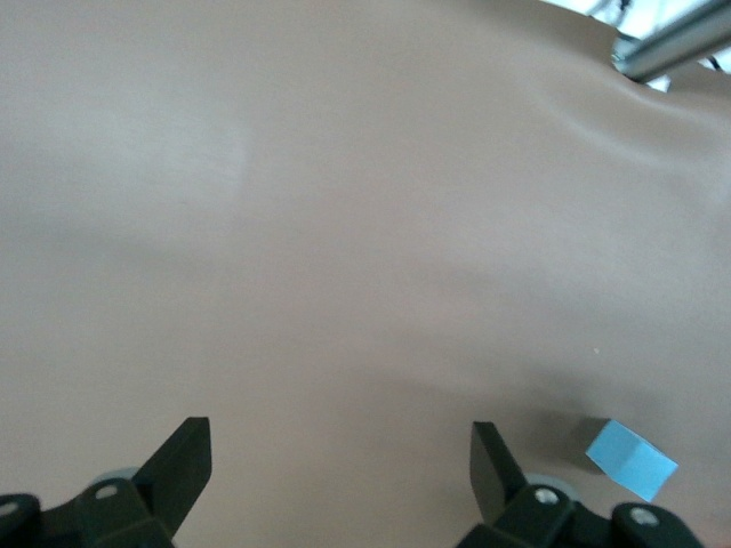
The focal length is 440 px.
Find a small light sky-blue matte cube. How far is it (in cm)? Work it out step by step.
Pixel: (625, 456)
Edge pixels: (615, 481), (645, 441)
Size in pixels = √((645 − 615)² + (481 − 441)²) = 50 px
True size ≈ 6.0 cm
Distance = focal length × true size / size in pixels = 440 × 6.0 / 50 = 52.8 cm
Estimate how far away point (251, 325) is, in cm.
54.4
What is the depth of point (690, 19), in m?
0.42
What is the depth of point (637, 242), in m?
0.55
